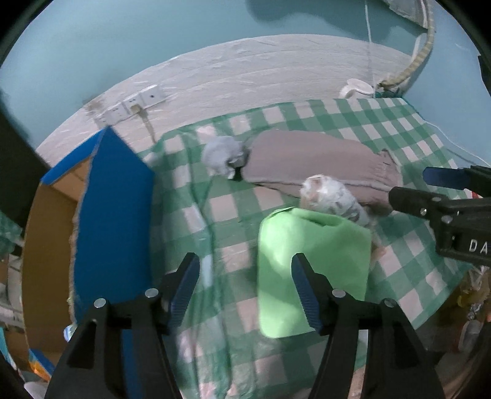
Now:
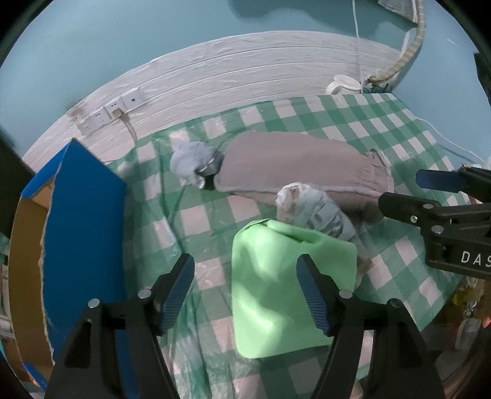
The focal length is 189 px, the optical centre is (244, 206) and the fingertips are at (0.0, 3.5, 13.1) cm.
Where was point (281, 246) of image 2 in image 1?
[304, 230]
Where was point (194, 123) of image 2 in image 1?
[220, 120]
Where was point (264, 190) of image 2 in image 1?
[289, 182]
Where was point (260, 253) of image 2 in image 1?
[285, 238]
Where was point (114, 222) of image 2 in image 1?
[143, 208]
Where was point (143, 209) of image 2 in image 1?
[172, 196]
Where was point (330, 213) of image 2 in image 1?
[348, 201]
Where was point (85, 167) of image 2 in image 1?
[119, 153]
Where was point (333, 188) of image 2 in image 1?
[349, 182]
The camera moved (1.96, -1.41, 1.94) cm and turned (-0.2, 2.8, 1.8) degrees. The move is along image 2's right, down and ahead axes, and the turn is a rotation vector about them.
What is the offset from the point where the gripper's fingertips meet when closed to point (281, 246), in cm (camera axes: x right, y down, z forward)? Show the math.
Match in image 1: (304, 230)
Lens distortion: small
Corrected for the turn = (304, 230) rotated by (0.2, -2.8, -1.8) degrees = (295, 227)
Disparity in y = 227 - 246 = -19 px
Pixels from centre = 227 - 206 = 21 px
Depth = (focal length × move down - pixels from centre × move ahead) / disparity = (189 × (-1.41) - 21 × 1.94) / (-19) = (-266.49 - 40.74) / (-19) = -307.23 / (-19) = 16.2 cm
Right of the camera = (x - centre x) × depth / focal length = (281 - 244) × 16.2 / 189 = 3.2 cm
Down from the camera = (y - centre y) × depth / focal length = (246 - 206) × 16.2 / 189 = 3.4 cm
Offset = (right, down, depth) - fingertips = (3.2, 3.4, 16.2) - (0.0, 3.5, 13.1) = (3.2, -0.1, 3.1) cm
Would the fingertips close on that exact spot? no
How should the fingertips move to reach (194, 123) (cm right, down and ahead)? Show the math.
Match in image 1: (220, 120)
Lens distortion: too large to triangulate
Depth by eye ≈ 26.8 cm
Right of the camera ≈ -7.9 cm
Down from the camera ≈ -13.0 cm
Offset = (right, down, depth) - fingertips = (-7.9, -13.0, 26.8) - (0.0, 3.5, 13.1) = (-7.9, -16.5, 13.7) cm
Would the fingertips close on that exact spot? no
